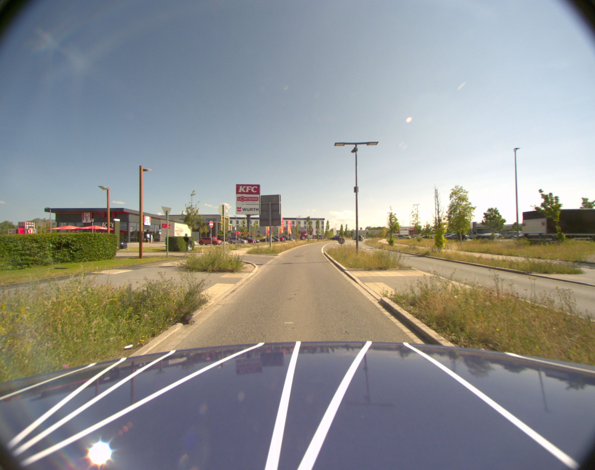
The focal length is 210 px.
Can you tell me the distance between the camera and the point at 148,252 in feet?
62.1

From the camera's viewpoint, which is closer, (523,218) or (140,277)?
(140,277)

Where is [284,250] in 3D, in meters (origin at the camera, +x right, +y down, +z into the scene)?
(-1.45, 1.38, 22.10)

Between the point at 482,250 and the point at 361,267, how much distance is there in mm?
15379

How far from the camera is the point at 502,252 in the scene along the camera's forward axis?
16323 millimetres

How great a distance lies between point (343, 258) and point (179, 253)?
14746 mm

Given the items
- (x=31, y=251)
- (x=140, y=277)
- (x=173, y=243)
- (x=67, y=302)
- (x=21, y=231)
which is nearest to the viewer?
(x=67, y=302)

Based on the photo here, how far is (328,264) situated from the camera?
12.3 m

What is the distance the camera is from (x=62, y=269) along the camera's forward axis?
9.10 meters

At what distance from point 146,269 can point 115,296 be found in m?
5.90

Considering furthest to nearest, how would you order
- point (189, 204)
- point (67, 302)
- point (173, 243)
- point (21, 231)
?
point (21, 231) > point (189, 204) > point (173, 243) > point (67, 302)

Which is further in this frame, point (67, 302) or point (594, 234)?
point (594, 234)

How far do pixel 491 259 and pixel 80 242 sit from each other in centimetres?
2310

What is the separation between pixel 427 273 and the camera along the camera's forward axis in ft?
29.5

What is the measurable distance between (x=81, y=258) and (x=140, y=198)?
176 inches

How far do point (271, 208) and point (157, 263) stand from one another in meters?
13.5

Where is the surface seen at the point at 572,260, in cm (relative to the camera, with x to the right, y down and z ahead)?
(1618, 135, 1233)

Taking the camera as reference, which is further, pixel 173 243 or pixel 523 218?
pixel 523 218

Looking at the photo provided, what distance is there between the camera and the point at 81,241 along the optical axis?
10425 mm

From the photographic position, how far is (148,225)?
45188 millimetres

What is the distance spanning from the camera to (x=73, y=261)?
10253mm

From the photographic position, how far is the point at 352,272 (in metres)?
8.69

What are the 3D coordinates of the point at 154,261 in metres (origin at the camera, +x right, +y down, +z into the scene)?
(-8.33, 1.42, 12.05)
